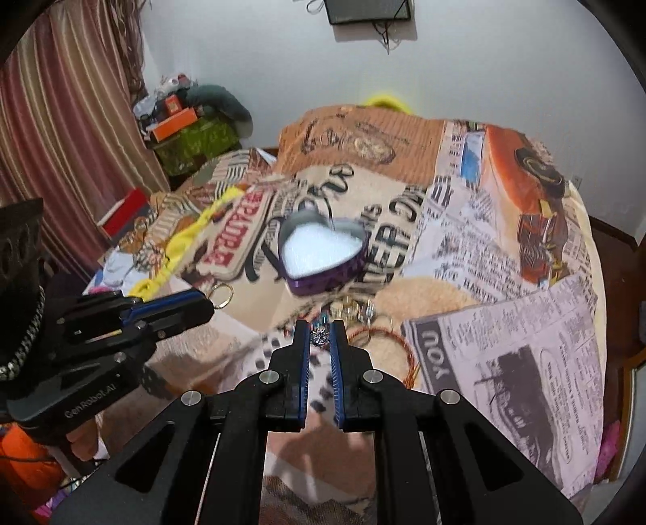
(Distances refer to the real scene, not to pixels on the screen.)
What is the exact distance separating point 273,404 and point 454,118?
1.42 m

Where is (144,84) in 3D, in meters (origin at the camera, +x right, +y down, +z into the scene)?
(-1.384, -1.486, 1.250)

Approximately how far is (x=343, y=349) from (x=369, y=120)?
67.2cm

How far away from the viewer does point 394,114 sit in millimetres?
587

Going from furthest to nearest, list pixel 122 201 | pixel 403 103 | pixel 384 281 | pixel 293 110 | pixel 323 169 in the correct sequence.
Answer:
pixel 293 110 → pixel 403 103 → pixel 122 201 → pixel 323 169 → pixel 384 281

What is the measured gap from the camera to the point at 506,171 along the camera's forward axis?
41.3 centimetres

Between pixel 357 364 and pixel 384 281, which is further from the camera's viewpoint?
pixel 384 281

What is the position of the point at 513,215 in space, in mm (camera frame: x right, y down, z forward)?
(364, -95, 342)

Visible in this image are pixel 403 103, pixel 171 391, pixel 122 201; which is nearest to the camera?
pixel 171 391

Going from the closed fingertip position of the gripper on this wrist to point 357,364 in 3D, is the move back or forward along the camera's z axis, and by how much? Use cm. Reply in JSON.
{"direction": "back", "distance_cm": 4.1}

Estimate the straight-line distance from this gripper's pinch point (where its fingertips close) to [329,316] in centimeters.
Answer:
8.3

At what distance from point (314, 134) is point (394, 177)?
24.8 centimetres

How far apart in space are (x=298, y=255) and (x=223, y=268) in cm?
9.4

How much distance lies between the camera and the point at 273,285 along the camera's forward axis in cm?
27.8

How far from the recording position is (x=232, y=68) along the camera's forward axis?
117.2 cm

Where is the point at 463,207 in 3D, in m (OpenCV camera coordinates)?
(0.230, -0.092, 0.329)

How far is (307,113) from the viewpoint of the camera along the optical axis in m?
0.65

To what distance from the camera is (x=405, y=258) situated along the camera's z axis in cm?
27.7

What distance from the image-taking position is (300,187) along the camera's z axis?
444 mm

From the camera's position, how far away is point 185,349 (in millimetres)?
217

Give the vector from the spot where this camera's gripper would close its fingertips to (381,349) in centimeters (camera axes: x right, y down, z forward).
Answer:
(5.0, 2.7, 5.2)

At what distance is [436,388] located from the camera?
0.499 ft

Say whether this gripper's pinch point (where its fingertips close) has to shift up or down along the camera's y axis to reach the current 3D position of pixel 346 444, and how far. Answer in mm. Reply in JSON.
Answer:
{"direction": "down", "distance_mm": 78}

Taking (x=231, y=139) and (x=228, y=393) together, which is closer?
(x=228, y=393)

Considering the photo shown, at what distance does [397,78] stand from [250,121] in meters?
1.02

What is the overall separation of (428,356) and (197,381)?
198mm

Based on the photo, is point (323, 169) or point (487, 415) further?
point (323, 169)
